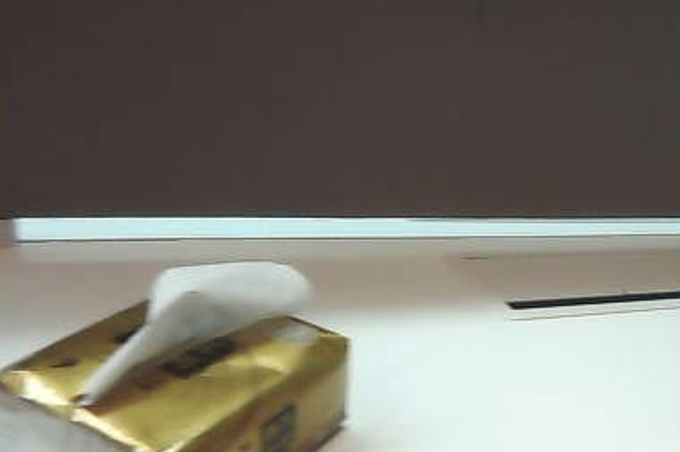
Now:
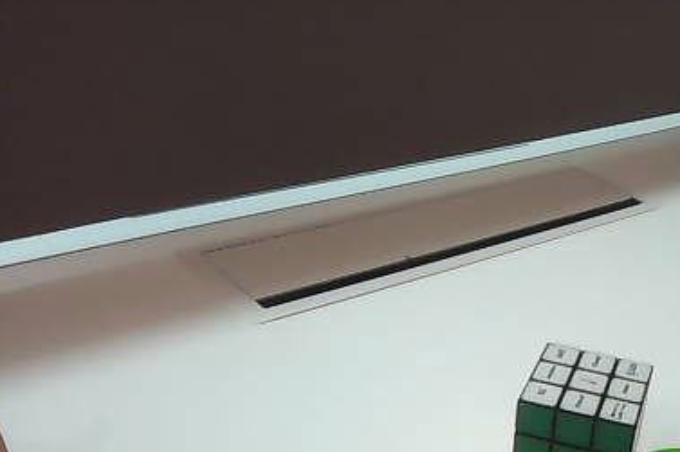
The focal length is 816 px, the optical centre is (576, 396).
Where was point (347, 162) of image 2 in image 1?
[585, 208]
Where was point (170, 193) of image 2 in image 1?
[448, 206]
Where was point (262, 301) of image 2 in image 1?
[511, 304]
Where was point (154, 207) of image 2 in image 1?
[433, 215]
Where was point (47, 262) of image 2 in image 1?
[346, 242]
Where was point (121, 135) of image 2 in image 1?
[428, 153]
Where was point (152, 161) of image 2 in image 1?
[443, 178]
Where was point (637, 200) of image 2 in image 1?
out of view
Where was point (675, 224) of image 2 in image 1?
out of view
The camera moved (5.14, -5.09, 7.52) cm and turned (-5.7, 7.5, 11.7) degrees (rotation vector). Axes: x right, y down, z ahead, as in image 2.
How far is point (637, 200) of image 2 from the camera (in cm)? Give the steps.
Same point in image 1: out of view, so can't triangulate
Estimated depth ~ 75.9 cm
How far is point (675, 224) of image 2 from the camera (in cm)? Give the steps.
Same point in image 1: out of view, so can't triangulate
Estimated depth ~ 72.4 cm
